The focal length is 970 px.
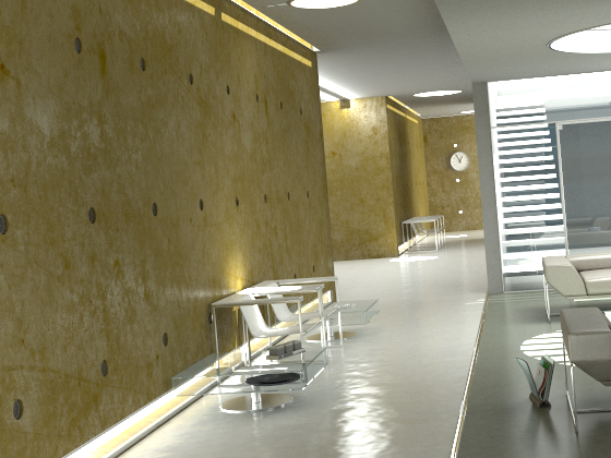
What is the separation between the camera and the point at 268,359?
7074 mm

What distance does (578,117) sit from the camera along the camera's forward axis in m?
11.9

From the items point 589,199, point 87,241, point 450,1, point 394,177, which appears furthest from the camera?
point 394,177

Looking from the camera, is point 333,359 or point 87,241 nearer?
point 87,241

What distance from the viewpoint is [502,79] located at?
470 inches

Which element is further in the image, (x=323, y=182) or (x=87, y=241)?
(x=323, y=182)

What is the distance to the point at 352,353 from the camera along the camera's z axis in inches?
344

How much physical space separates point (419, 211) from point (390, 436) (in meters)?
19.2

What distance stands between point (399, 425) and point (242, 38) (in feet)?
15.1

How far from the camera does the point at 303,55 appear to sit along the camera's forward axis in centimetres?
1199

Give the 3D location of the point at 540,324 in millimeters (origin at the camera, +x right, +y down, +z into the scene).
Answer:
(2311, 941, 9409)

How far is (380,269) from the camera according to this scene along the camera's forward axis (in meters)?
17.1

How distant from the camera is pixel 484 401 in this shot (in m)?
6.41

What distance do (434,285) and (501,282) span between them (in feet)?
5.63

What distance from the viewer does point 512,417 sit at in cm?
594

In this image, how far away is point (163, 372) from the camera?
265 inches

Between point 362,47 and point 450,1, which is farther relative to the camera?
point 362,47

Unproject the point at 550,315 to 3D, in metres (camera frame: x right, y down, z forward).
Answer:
(2.54, 0.90, 9.91)

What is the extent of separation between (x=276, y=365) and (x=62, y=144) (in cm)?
225

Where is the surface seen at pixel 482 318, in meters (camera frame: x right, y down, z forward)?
(1.87, 0.95, 10.12)

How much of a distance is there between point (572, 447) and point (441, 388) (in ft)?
6.02

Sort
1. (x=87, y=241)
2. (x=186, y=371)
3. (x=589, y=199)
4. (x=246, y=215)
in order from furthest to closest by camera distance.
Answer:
(x=589, y=199), (x=246, y=215), (x=186, y=371), (x=87, y=241)

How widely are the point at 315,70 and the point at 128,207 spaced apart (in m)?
6.76
